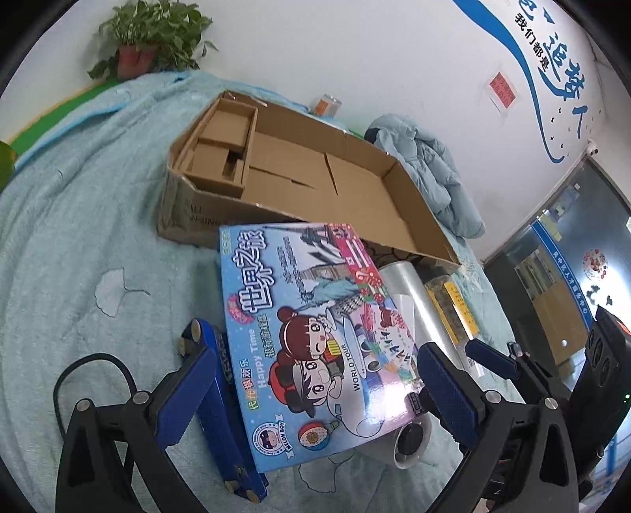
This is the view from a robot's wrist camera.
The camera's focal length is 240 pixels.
**How far from the camera would you say the spot at pixel 257,371 is? Give it in centimetres. No need to be exact.**
The distance between the camera and the spot at pixel 257,371 comes out to 14 cm.

**Roughly how much farther back than the spot at pixel 308,343 is the spot at pixel 411,247? Give it in centimetres. No need to be exact.**
The front-to-back separation from the spot at pixel 308,343 back to the spot at pixel 411,247 is 30 cm.

**I want to know how far the spot at pixel 491,184 is from the camera. Give it in centimetres. No need to be exact.**
From the viewpoint of this photo, the spot at pixel 491,184 is 137 cm away.

**Tell me the distance from the viewpoint to the spot at pixel 498,249. Give it in centimetres. No need to be exact.**
The distance from the camera to the spot at pixel 498,249 is 211 cm.

**Depth of the spot at pixel 475,197 from the viewer? Give it in centimetres. No need to be exact.**
The distance from the camera to the spot at pixel 475,197 is 146 cm.

**Give the depth of the spot at pixel 174,392 relative to the camera. Give it in centimetres. No need to be exact.**
The distance from the camera to the spot at pixel 174,392 is 7 cm.

